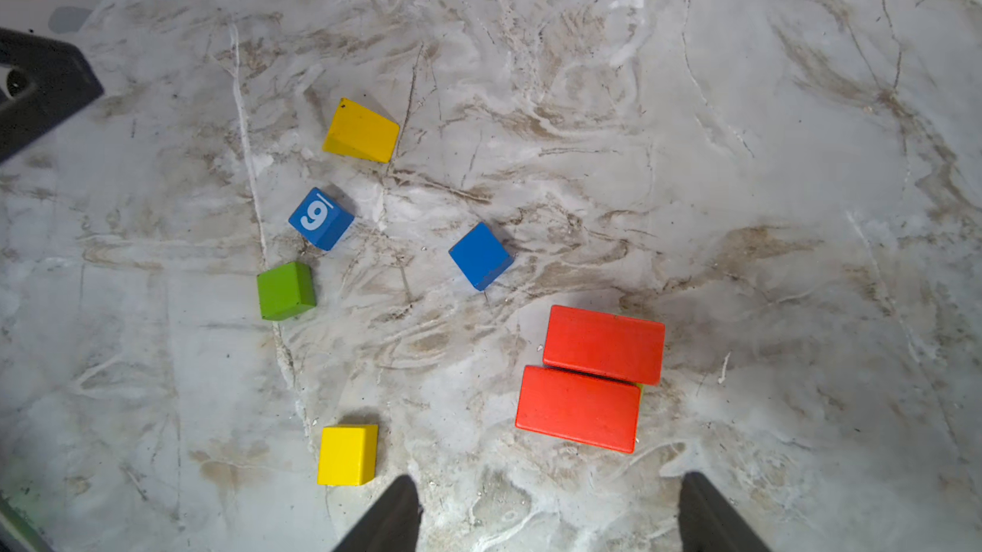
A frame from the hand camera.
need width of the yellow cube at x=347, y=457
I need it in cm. roughly 3 cm
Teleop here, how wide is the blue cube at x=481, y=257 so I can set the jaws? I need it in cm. roughly 3 cm
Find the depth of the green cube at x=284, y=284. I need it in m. roughly 0.27 m
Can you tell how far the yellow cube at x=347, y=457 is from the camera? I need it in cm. roughly 24 cm
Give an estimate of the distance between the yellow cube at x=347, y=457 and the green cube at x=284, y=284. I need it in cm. roughly 12 cm
